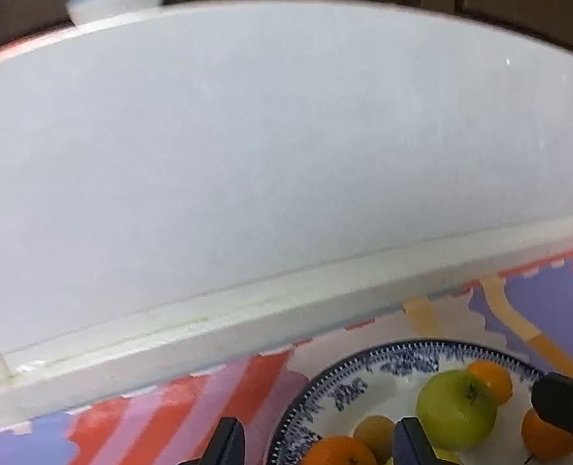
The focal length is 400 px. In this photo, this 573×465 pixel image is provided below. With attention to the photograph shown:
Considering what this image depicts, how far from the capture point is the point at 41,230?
0.685 ft

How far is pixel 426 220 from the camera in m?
0.314

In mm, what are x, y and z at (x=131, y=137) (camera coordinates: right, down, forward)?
(-86, -57, 211)

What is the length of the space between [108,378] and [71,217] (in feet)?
0.372

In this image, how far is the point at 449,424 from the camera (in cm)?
18.4

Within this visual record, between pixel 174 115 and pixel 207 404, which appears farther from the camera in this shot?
pixel 207 404

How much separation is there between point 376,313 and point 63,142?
25.4 cm

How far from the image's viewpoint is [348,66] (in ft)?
0.779

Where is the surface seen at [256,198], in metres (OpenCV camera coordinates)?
(-0.019, -0.022, 0.255)

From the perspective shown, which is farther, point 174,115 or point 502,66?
point 502,66

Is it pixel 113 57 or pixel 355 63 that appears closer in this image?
pixel 113 57

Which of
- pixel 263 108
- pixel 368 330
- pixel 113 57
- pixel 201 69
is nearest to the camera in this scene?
pixel 113 57

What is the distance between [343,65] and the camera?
0.236m

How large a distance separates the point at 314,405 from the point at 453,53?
10.39 inches

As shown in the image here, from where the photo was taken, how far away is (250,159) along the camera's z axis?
243 mm

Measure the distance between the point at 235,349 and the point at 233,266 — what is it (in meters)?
0.060

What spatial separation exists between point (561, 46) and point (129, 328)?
0.531 meters

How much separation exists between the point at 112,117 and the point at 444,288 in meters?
0.287

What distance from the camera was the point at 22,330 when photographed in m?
0.225

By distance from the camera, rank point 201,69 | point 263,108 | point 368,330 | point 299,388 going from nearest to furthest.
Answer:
point 201,69 → point 263,108 → point 299,388 → point 368,330

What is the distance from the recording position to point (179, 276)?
0.842ft

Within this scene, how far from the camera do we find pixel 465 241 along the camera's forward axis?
33.6 centimetres

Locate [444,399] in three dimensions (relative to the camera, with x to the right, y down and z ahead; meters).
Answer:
(0.086, 0.089, 0.193)
